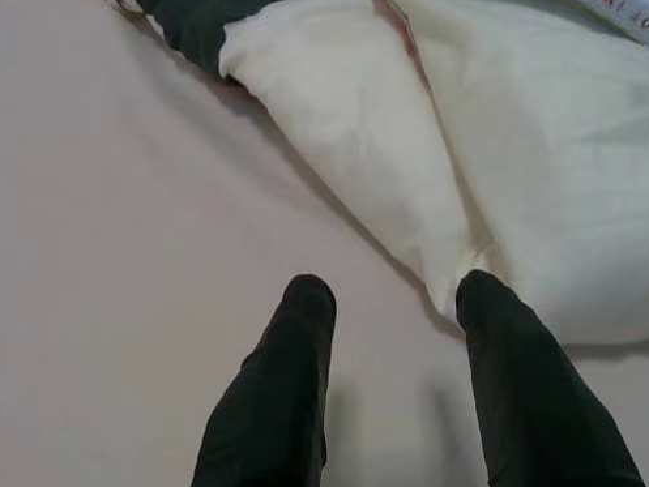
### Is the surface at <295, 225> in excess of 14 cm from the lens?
Yep

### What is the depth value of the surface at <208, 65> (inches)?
11.7 in

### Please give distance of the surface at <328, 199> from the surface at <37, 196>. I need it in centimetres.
16.8 cm

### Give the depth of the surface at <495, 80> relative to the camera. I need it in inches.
7.0 in

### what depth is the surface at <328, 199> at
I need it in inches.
9.9 in

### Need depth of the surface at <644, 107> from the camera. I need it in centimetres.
15.9 cm

